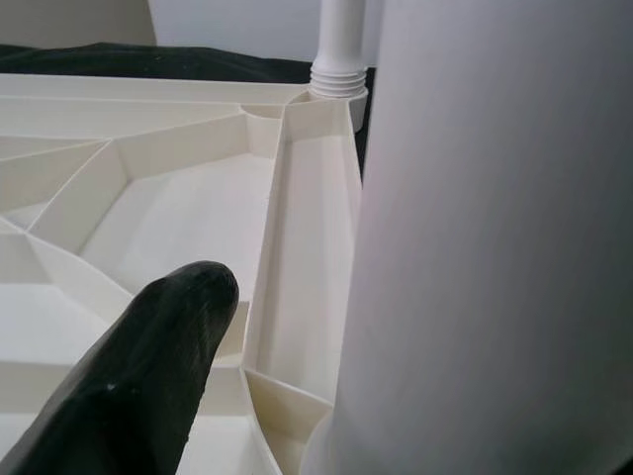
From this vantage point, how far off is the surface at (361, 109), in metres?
0.348m
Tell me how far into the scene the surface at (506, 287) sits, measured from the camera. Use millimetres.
53mm
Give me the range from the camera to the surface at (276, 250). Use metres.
0.213m
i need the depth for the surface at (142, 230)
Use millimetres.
242mm
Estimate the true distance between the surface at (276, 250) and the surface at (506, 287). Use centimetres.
16.7cm
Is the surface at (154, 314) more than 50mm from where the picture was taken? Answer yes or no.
yes
